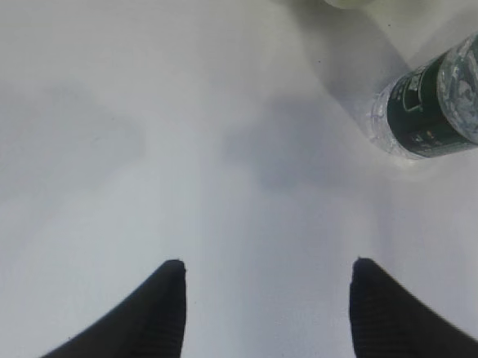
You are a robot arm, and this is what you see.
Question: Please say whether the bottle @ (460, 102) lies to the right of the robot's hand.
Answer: Yes

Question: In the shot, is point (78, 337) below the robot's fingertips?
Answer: Yes.

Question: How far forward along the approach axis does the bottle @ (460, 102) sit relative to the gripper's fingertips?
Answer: Approx. 9 cm.

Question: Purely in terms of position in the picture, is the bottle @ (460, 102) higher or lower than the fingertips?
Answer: Higher.

